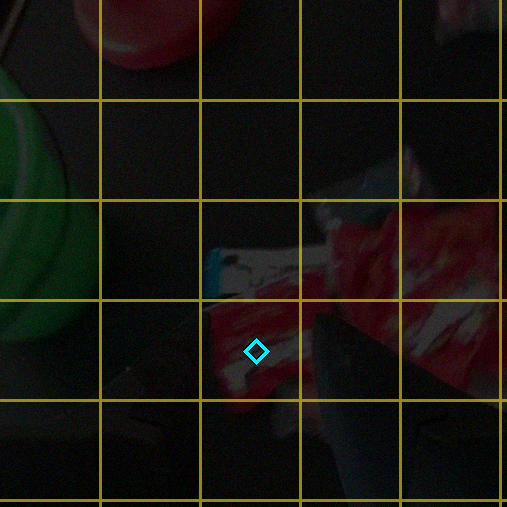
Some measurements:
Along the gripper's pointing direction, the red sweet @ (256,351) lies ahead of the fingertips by 5.7 inches.
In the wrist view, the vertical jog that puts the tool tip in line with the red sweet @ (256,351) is 3.6 inches down.
